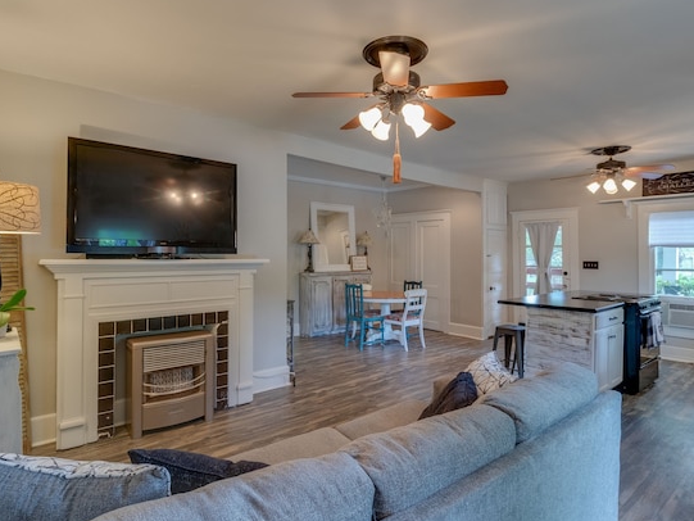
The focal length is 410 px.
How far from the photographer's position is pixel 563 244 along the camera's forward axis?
6488 mm

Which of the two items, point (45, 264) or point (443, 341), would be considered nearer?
point (45, 264)

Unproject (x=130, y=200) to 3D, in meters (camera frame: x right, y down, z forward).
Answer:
(-1.63, -0.45, 3.09)

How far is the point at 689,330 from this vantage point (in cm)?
534

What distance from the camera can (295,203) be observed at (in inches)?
264

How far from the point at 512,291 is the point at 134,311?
5.90m

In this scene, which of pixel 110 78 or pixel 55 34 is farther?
pixel 110 78

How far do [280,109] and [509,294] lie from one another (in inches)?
207

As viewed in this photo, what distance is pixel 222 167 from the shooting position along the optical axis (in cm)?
359

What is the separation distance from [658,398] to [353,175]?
4619 mm

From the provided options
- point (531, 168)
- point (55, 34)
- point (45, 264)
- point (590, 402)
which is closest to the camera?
point (590, 402)

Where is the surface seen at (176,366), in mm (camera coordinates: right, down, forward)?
(-1329, 823, 3231)

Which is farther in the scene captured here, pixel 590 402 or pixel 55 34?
pixel 55 34

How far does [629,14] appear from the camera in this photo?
209 cm

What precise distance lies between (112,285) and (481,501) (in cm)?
285

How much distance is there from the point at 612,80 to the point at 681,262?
12.5ft

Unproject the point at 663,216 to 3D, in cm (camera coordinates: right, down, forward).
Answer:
(420, -59, 552)

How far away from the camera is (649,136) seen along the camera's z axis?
13.9 ft

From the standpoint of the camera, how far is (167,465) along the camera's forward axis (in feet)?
3.53

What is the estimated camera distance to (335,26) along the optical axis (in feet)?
7.14

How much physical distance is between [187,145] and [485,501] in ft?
11.0

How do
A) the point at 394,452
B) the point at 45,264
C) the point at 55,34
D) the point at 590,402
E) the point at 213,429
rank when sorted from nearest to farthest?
the point at 394,452, the point at 590,402, the point at 55,34, the point at 45,264, the point at 213,429

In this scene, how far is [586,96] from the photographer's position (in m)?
3.18
